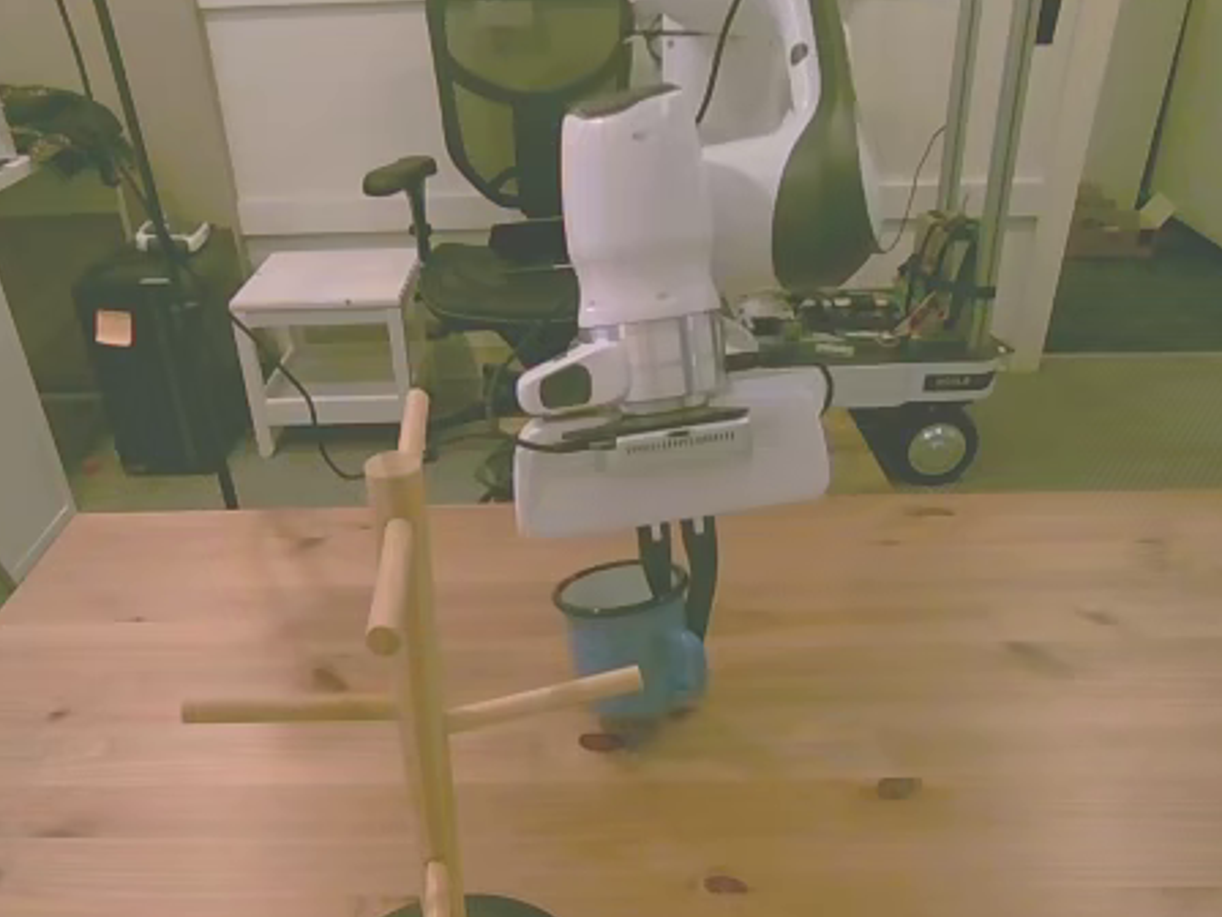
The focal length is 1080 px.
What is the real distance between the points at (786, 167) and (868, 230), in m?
0.06
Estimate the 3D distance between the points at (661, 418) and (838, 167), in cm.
18.0
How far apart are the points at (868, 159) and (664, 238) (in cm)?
15.1
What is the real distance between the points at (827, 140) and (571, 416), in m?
0.22
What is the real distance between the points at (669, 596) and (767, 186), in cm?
25.9
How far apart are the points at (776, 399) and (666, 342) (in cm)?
8.4
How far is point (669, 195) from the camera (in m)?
0.60
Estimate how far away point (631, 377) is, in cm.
63.3
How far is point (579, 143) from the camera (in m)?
0.61
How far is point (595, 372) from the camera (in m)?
0.64
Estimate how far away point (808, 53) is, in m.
0.68
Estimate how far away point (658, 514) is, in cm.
67.9
